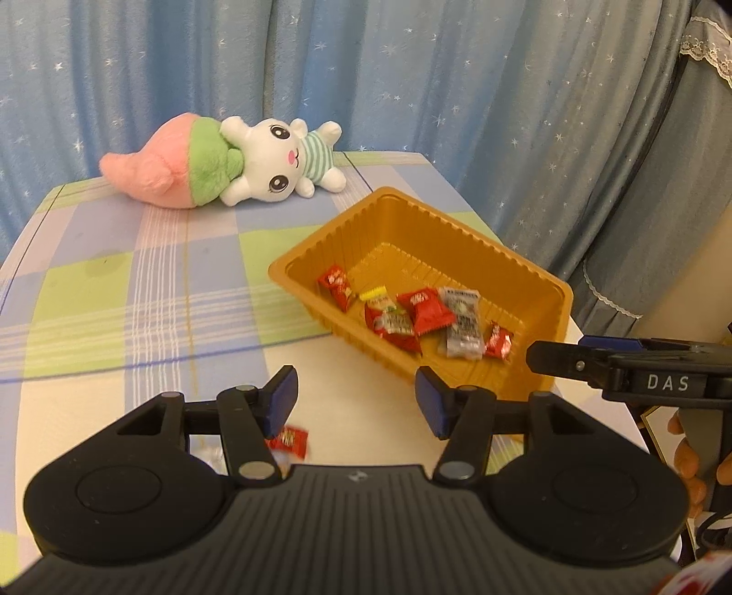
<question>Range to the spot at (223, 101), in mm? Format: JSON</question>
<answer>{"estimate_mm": 504}</answer>
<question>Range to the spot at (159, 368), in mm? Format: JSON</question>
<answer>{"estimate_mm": 287}</answer>
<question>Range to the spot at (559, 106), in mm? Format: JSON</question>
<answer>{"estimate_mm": 804}</answer>
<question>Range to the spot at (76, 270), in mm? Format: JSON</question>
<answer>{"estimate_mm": 342}</answer>
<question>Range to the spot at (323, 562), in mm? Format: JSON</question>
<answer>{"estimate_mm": 39}</answer>
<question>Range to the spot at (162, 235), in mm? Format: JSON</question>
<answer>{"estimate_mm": 411}</answer>
